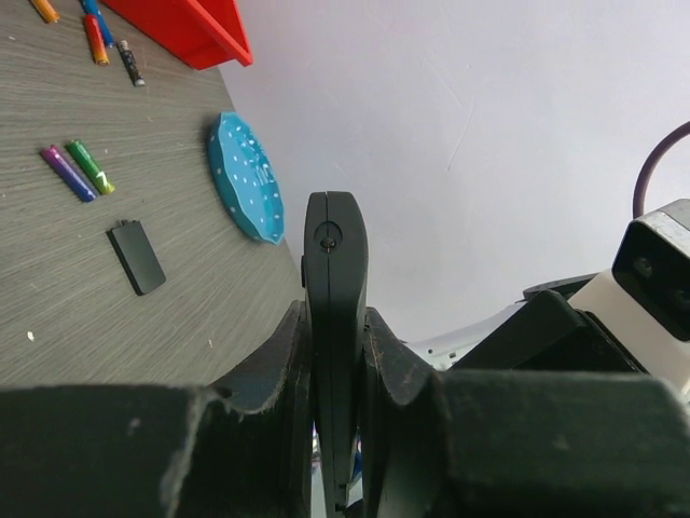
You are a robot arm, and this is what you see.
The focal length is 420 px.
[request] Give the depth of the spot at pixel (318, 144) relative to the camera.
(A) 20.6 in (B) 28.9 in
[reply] (B) 28.9 in
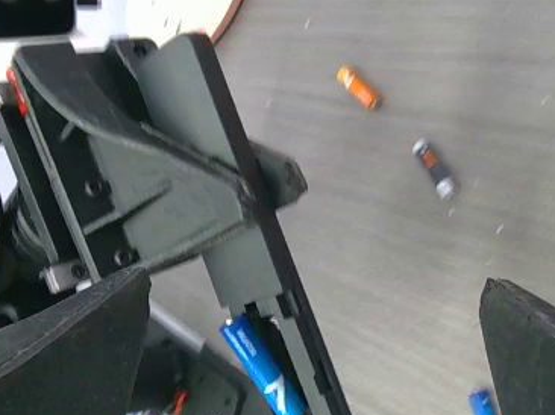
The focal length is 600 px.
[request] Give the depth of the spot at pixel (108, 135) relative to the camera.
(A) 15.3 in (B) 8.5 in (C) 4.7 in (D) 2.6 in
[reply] (B) 8.5 in
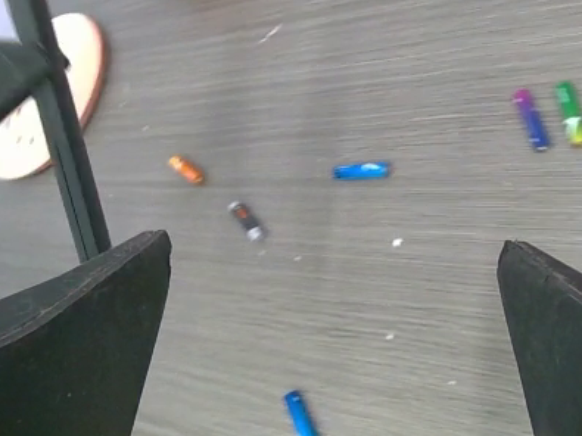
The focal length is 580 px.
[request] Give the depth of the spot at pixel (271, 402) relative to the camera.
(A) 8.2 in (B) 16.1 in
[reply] (B) 16.1 in
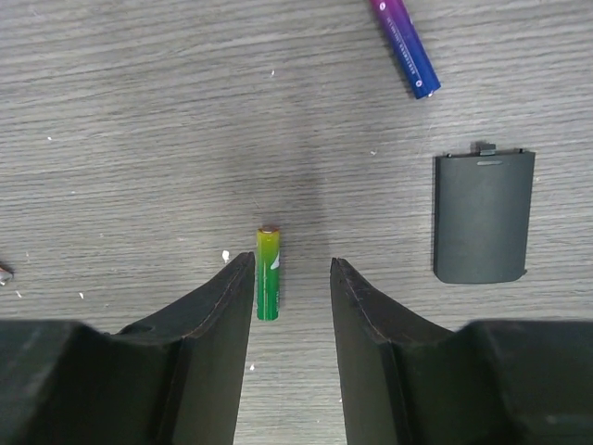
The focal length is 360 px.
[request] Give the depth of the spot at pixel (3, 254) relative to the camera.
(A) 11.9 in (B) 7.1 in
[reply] (B) 7.1 in
